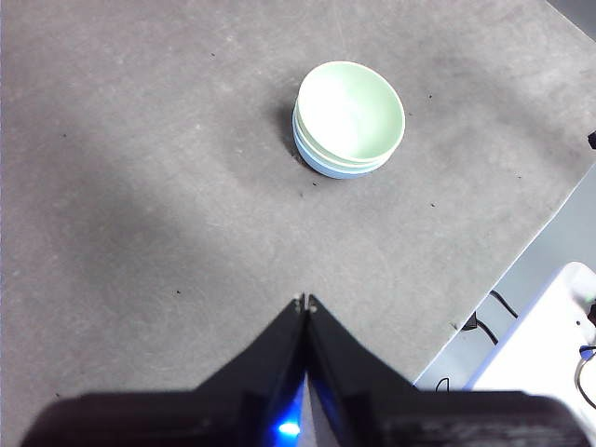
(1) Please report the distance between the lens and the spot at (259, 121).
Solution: 576mm.
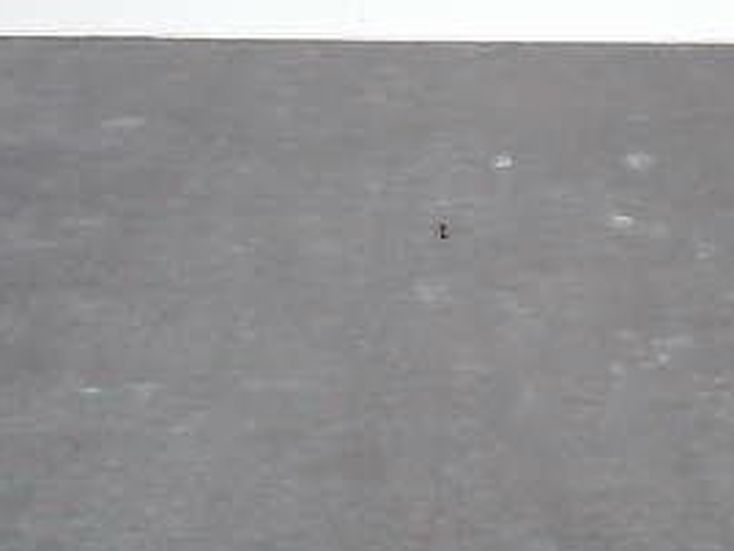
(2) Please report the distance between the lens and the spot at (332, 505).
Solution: 352mm.
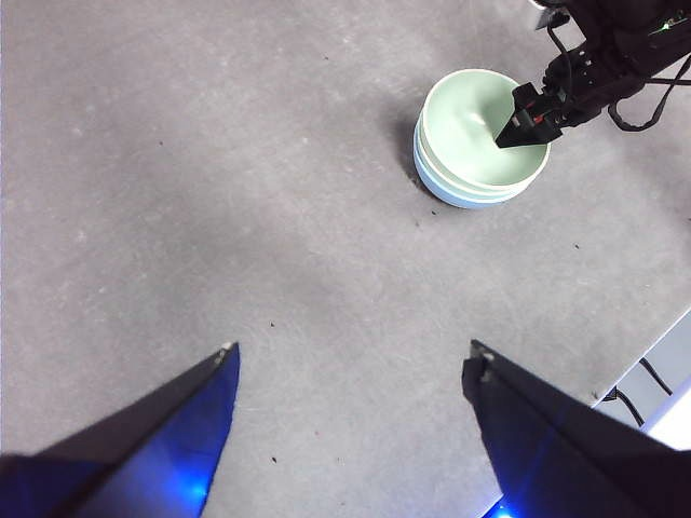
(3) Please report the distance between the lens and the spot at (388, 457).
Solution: 80mm.
